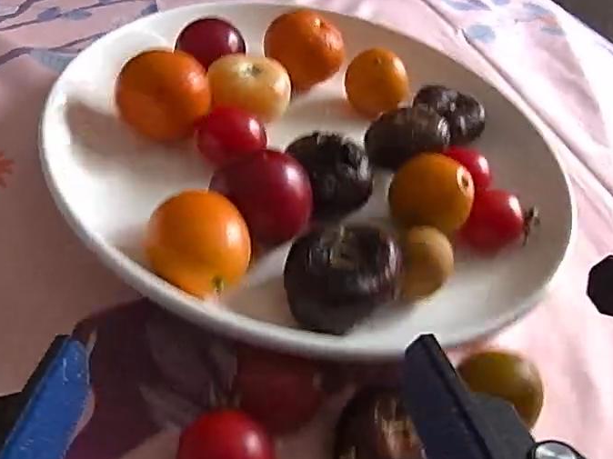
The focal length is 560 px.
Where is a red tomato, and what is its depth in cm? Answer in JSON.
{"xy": [224, 454], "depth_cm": 14.8}
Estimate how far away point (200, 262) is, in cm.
18.3
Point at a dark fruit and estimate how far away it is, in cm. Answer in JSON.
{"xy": [340, 273], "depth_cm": 19.2}
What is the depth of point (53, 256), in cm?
22.2
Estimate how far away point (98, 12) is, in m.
0.401
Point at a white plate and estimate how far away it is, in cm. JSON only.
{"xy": [107, 178], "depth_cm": 24.4}
